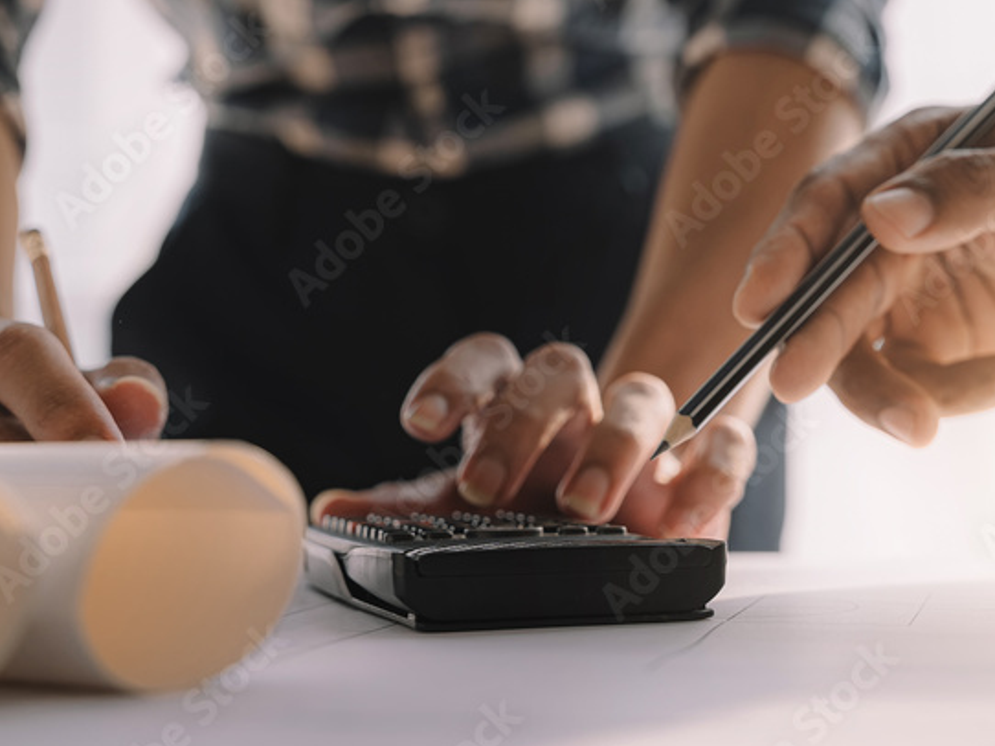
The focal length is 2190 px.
- Please give distance of the pencil at <830, 274> from the black calculator at <511, 572>.
A. 117.7 cm
B. 18.5 cm
C. 63.5 cm
D. 34.2 cm
- B.
- the depth at the black calculator at <511, 572>?
A. 34.6 cm
B. 124.2 cm
C. 235.1 cm
D. 65.6 cm
- D.
- What's the distance from my viewpoint to the pencil at <830, 274>?
A. 157.5 cm
B. 77.8 cm
C. 38.4 cm
- B.
- Does pixel <413, 151> lie farther from the camera than the yellow pencil at <46, 287>?
A. Yes
B. No
- A.
